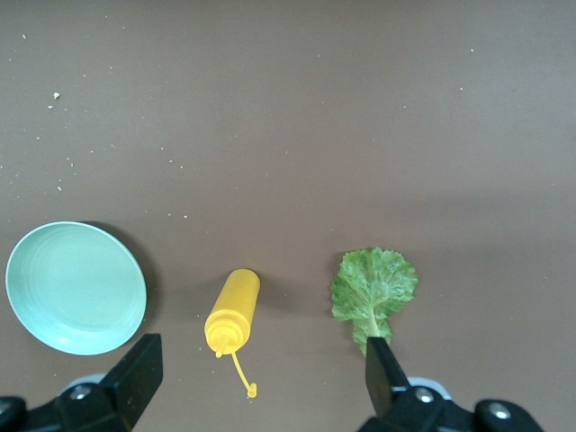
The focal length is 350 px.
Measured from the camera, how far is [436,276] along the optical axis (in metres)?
0.485

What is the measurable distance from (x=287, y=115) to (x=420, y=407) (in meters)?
0.399

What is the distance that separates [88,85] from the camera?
1.476 feet

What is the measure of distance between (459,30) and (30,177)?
596 mm

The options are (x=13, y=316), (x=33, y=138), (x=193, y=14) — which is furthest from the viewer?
(x=13, y=316)

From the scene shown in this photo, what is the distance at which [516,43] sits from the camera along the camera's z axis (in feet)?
1.386

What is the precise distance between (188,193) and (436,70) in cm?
35.6

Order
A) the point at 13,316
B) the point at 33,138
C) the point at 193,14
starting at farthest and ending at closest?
the point at 13,316 → the point at 33,138 → the point at 193,14

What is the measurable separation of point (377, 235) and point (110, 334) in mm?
412

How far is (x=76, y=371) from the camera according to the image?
53.7 centimetres

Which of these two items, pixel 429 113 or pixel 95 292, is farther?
pixel 95 292

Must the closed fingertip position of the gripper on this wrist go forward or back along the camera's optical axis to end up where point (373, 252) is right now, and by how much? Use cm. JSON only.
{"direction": "forward", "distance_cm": 30.3}

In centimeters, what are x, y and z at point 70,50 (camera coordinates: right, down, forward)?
(-28.2, -21.4, 44.2)

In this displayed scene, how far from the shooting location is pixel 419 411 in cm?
9.7

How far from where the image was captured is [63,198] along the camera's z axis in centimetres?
48.2

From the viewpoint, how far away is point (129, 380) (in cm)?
11.9

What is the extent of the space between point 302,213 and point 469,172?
0.226 meters

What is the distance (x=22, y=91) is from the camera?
0.455m

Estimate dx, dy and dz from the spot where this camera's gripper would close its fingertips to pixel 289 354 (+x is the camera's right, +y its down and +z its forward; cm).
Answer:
(0.9, 14.4, 35.4)

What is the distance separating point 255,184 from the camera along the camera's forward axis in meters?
0.468

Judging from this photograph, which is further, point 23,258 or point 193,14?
point 23,258

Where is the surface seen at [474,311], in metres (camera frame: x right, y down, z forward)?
(0.263, 0.135, 0.493)

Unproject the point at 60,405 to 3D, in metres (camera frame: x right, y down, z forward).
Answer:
(-0.066, 0.054, 0.100)

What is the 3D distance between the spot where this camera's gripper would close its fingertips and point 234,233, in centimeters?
32.8

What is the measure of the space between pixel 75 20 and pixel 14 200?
0.258 m

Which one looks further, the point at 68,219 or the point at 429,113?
the point at 68,219

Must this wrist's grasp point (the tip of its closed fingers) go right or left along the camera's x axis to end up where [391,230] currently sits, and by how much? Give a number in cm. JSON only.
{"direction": "right", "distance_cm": 14.9}
